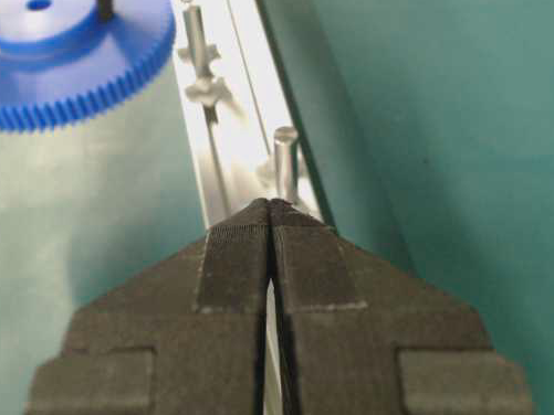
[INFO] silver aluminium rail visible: 1
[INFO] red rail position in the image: not in the image
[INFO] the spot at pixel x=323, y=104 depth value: 44.4 centimetres
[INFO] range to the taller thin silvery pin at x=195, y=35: 40.3 centimetres
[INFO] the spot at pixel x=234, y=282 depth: 10.8 centimetres
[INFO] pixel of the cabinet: no cabinet in this image
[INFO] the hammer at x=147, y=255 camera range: no hammer in view
